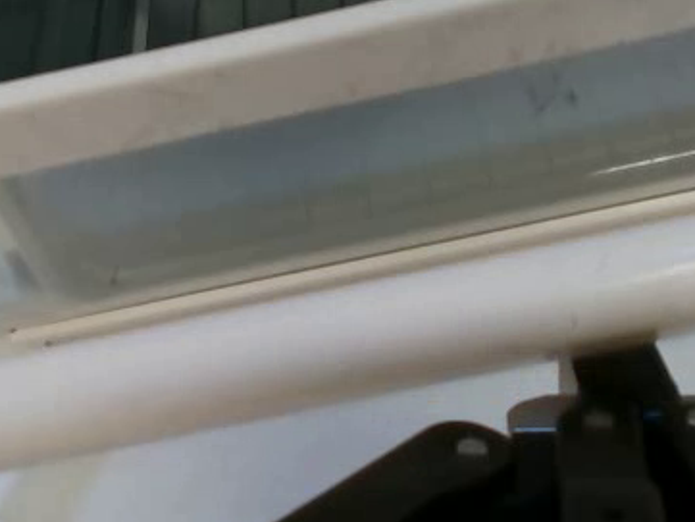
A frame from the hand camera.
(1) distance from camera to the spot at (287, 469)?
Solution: 0.436 m.
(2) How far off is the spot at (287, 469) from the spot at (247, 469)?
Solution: 0.016 m.
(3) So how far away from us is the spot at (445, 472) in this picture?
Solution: 0.131 m.
